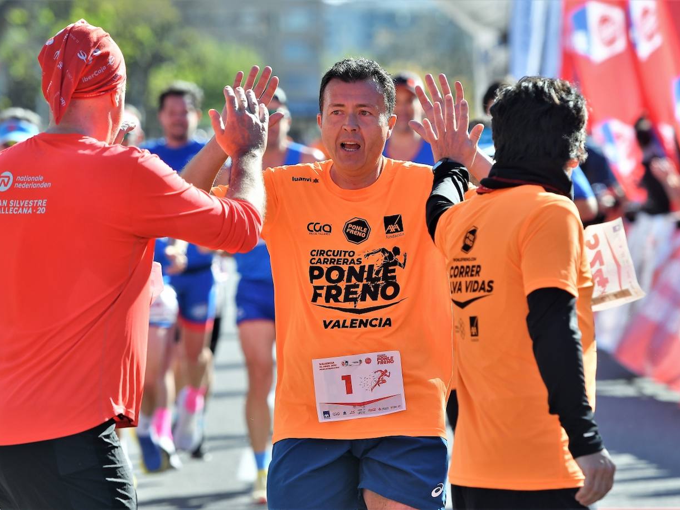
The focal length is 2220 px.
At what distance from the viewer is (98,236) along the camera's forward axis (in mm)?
6162

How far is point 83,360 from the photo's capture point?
615 cm

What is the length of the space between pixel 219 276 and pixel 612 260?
8.80m

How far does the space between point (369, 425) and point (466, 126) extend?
1.07 meters

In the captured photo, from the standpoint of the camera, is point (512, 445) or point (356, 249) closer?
point (512, 445)

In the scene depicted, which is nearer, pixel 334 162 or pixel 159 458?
pixel 334 162

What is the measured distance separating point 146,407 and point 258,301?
1.32 metres

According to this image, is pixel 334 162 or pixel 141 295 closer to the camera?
pixel 141 295

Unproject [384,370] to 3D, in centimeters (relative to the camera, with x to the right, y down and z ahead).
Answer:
(15, 39, 742)

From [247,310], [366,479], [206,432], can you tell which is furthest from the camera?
[206,432]

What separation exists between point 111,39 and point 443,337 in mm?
1647

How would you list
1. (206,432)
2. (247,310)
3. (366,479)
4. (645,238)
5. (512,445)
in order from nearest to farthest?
(512,445) < (366,479) < (247,310) < (206,432) < (645,238)

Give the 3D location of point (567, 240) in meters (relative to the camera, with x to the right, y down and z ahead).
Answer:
(0.59, -0.04, 5.78)

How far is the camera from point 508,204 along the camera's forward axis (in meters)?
6.06

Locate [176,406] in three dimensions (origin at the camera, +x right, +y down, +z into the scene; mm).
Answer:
(-1194, 1107, 16231)

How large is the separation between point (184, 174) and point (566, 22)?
1484 cm

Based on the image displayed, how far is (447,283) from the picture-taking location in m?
7.81

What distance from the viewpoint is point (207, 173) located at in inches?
301

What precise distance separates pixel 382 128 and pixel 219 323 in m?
10.3

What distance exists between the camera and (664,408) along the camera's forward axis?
716 inches

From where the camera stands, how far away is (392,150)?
13400 mm

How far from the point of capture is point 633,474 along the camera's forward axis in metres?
13.8

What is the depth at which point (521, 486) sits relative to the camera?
234 inches
